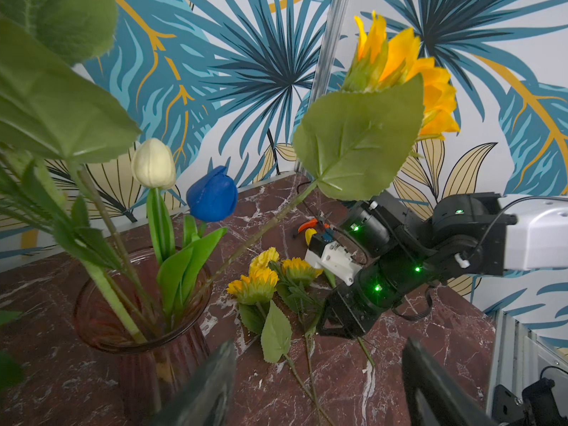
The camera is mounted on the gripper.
the vase seen at (144, 368) from gripper fingertips: 23.9 cm
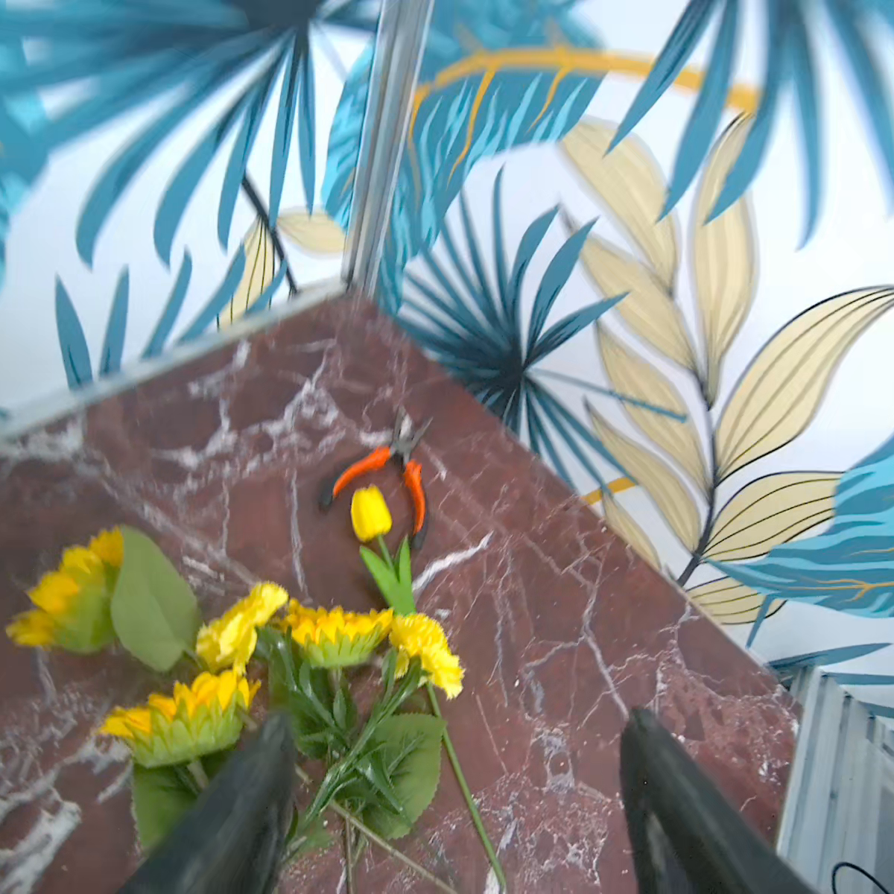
the yellow tulip from gripper fingertips: 37.9 cm
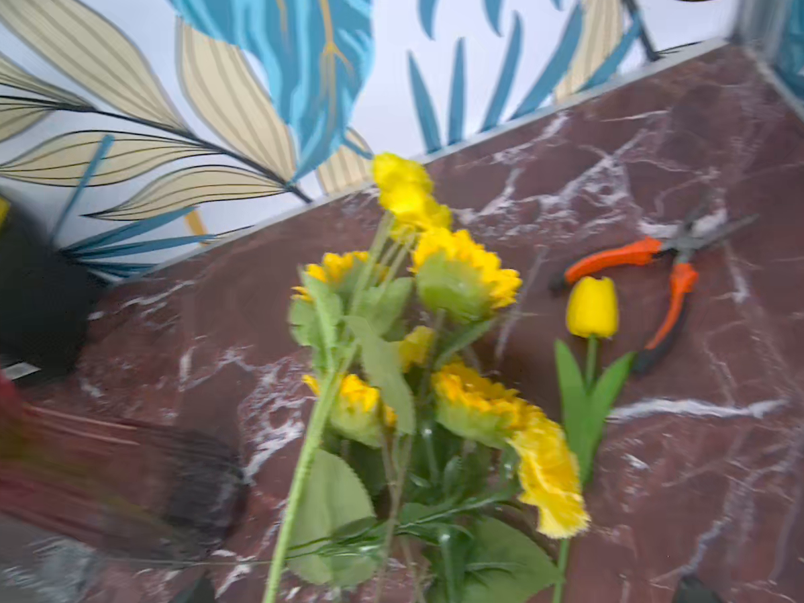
the orange-handled pliers from gripper fingertips: 32.4 cm
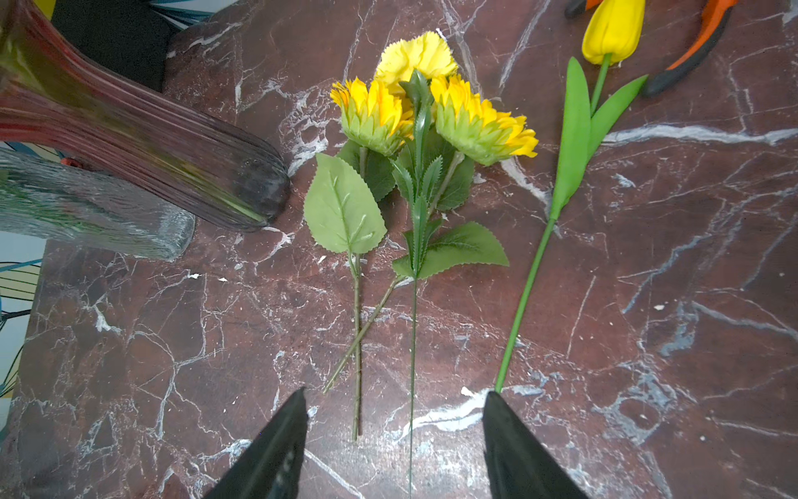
the pliers seen at (691, 56) from gripper fingertips: 29.4 cm
